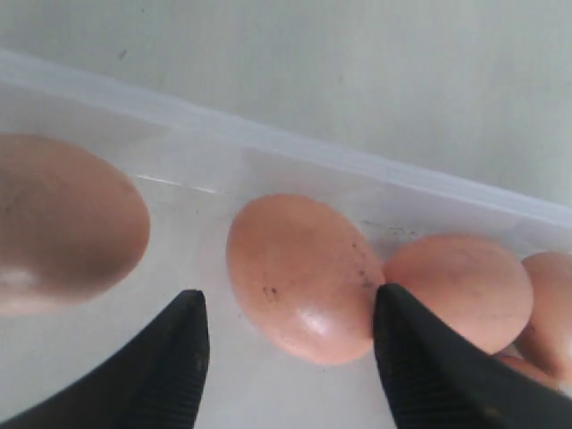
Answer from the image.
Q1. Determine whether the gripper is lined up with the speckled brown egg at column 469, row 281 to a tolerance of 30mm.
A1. no

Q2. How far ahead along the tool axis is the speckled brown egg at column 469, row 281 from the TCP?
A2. 1.9cm forward.

